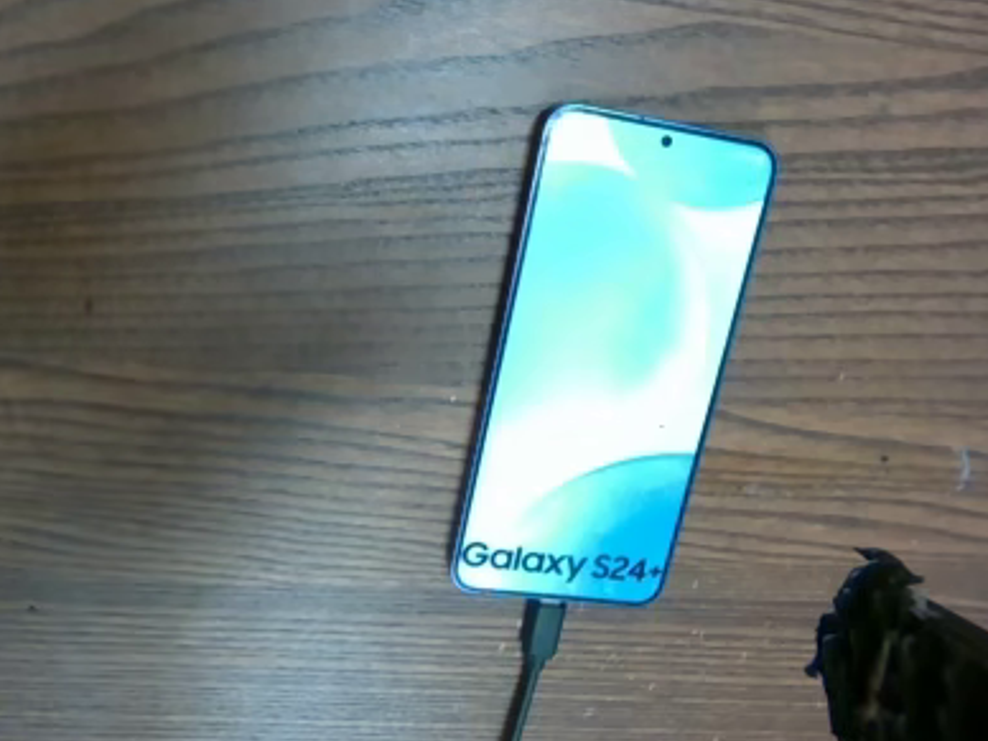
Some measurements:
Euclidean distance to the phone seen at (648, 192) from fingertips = 0.188 metres.
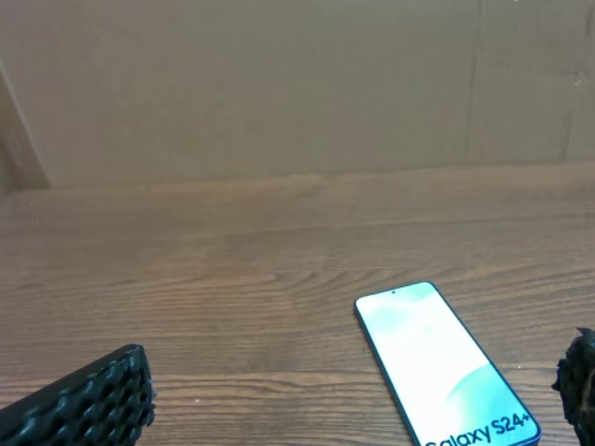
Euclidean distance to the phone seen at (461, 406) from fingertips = 0.196 metres.
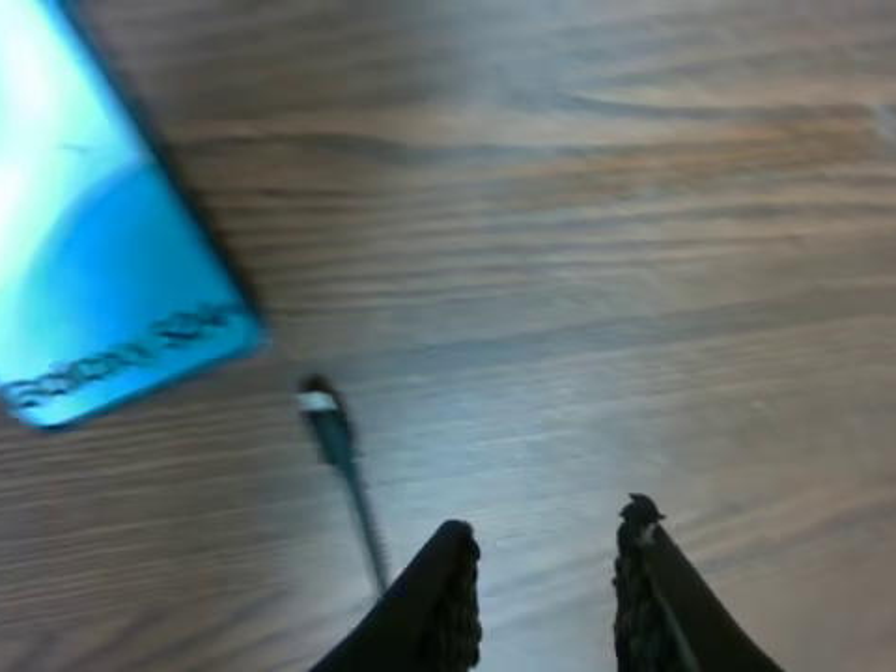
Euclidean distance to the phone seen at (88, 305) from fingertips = 0.143 metres.
